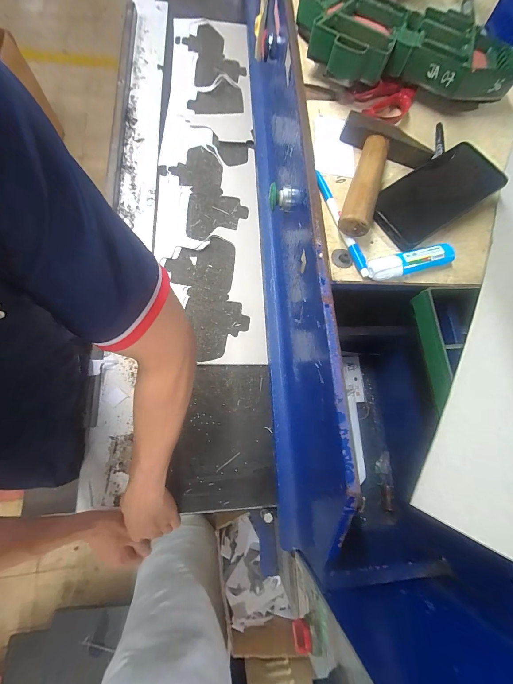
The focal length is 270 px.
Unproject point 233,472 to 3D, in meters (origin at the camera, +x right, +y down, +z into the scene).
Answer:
(-0.043, 0.248, 0.516)

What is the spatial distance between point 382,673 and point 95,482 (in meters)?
0.499

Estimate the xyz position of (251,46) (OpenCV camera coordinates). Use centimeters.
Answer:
(-1.1, -70.7, 65.3)

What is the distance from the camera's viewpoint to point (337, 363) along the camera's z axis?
255mm

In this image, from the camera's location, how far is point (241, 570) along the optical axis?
1.018 metres

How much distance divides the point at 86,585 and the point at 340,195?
5.680 feet

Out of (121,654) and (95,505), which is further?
(121,654)

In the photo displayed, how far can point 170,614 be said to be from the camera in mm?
843

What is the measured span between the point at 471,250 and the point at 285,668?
1.300m

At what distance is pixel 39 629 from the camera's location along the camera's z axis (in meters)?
1.114

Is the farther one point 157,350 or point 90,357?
point 90,357

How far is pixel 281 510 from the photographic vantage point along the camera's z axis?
15.81 inches

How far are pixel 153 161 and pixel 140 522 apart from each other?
80.5 centimetres

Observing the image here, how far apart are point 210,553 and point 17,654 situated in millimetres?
842

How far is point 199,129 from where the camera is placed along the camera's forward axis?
2.384ft

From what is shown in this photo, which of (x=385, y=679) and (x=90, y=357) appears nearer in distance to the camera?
(x=385, y=679)

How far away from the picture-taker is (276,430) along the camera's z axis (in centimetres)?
42.6

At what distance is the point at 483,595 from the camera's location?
268 mm

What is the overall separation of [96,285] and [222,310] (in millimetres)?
391

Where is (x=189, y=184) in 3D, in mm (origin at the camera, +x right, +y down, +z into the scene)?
(-167, -394, 682)

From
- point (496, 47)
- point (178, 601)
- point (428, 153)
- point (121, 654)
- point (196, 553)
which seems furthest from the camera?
point (196, 553)

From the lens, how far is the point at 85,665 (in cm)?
102.7

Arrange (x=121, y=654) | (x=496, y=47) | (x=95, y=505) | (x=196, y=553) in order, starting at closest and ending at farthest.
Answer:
(x=496, y=47), (x=95, y=505), (x=121, y=654), (x=196, y=553)
